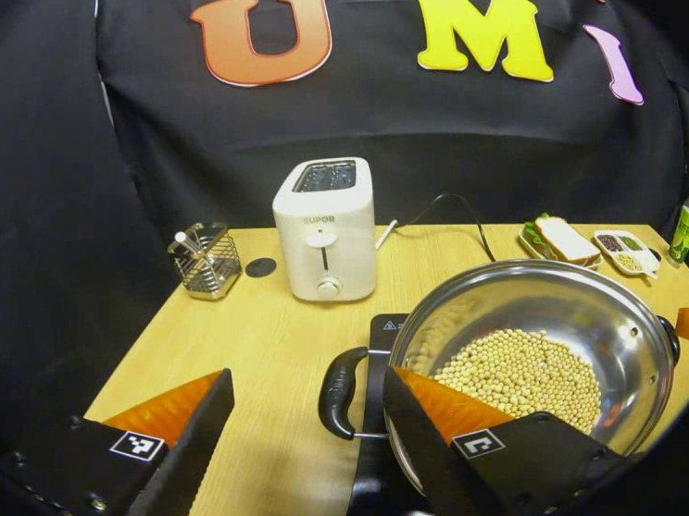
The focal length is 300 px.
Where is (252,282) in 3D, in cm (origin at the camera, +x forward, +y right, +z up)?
(44.3, -14.3, -4.4)

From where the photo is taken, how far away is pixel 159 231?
623 mm

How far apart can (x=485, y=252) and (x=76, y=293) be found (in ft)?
2.67

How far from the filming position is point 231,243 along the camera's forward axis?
1.422 ft

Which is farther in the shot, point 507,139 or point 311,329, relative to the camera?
point 507,139

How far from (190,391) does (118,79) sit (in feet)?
2.46

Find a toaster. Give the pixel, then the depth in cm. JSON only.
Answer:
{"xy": [327, 227], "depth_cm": 32.3}

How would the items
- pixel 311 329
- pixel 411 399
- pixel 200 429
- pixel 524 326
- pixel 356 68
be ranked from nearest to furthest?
pixel 200 429, pixel 411 399, pixel 524 326, pixel 311 329, pixel 356 68

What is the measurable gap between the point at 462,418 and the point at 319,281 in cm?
28.5

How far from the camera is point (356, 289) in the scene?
0.38 m

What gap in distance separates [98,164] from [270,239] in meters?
0.43

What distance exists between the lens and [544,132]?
1.617 feet

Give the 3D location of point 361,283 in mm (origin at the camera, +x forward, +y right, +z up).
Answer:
(378, 22, -37)

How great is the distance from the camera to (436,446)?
0.259 ft

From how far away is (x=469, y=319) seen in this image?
0.813 feet

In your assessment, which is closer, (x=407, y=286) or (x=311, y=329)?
(x=311, y=329)

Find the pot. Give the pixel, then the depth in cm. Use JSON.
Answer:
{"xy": [534, 358], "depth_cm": 21.8}

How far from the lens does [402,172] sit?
0.57 m

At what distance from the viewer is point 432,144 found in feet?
1.75

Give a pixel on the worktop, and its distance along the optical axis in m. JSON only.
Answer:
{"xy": [241, 358], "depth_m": 0.317}
